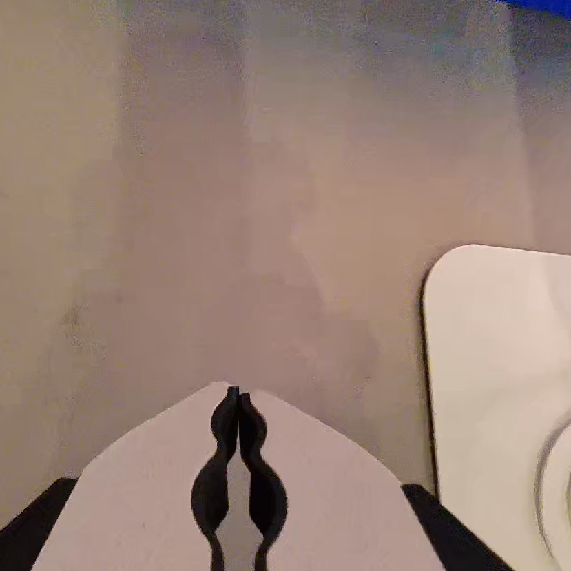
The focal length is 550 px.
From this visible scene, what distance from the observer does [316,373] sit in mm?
213

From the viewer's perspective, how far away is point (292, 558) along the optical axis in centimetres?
7.4

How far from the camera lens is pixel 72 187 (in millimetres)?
212

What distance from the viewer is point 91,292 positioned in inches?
7.78

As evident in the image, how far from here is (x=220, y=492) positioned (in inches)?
3.77

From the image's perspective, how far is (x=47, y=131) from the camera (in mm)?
218

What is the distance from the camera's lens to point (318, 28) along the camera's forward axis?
28.0 cm
